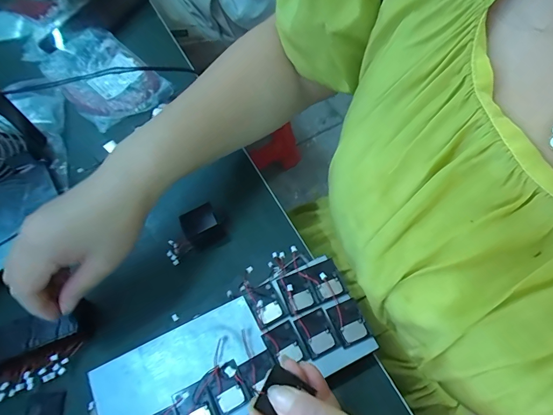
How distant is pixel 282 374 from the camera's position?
7.83 inches

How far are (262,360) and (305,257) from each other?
0.090 m

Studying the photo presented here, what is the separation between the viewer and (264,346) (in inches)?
10.56

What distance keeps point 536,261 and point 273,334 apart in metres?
0.176

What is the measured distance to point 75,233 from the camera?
0.250m

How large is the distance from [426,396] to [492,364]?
0.670 ft

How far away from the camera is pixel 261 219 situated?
1.162 feet

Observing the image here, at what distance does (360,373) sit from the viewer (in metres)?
0.280

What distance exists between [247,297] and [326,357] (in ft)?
0.242

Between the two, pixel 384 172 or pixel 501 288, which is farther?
pixel 384 172

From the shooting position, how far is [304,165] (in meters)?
1.244

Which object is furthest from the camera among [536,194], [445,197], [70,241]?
[70,241]

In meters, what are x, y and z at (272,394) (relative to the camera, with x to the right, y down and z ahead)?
(-0.002, 0.099, 0.191)

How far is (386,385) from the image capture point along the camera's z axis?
0.274m

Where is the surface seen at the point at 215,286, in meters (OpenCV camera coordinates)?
(-0.054, 0.070, 0.323)

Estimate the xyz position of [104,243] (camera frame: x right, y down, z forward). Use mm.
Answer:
(-123, 26, 260)

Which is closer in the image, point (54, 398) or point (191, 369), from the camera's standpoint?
point (191, 369)

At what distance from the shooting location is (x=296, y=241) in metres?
0.335

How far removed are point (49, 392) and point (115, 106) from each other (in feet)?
1.048

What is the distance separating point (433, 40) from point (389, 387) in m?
0.238

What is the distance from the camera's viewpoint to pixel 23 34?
0.608 meters

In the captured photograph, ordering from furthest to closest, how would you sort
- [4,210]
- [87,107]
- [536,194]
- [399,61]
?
[87,107], [4,210], [399,61], [536,194]

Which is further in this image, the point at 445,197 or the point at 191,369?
the point at 191,369
